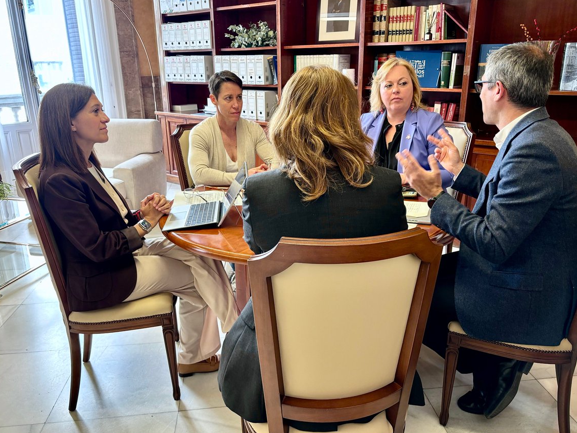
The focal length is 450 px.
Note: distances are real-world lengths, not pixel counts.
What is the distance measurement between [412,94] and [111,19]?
4076mm

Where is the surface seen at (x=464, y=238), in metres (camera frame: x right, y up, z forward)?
(0.55, -0.07, 1.38)

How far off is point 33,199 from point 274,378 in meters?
1.03

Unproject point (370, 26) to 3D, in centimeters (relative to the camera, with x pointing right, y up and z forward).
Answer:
(67, 153, 357)

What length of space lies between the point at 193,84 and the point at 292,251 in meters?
4.82

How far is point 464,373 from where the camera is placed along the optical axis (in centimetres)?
189

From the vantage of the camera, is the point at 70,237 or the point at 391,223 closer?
the point at 391,223

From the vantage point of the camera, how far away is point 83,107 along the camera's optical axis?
1751 millimetres

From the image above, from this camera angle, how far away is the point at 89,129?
5.89 ft

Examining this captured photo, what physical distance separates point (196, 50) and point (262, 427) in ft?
14.4

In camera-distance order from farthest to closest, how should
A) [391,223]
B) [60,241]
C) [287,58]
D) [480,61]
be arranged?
[287,58], [480,61], [60,241], [391,223]

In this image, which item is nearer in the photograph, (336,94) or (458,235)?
(336,94)

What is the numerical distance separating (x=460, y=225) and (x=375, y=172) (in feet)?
1.45

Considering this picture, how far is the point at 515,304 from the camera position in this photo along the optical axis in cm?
144

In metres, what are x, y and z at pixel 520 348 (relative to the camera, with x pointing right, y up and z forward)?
(0.78, -0.45, 1.49)

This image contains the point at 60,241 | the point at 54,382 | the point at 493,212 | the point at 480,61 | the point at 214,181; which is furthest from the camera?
the point at 480,61

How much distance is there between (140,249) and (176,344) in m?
0.60

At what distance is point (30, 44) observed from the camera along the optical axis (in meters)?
4.76

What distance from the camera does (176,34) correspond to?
4751 millimetres

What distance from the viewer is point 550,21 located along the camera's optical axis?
3124 millimetres

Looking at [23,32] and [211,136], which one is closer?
[211,136]

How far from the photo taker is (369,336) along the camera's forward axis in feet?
3.29

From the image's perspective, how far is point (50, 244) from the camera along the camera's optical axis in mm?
1550
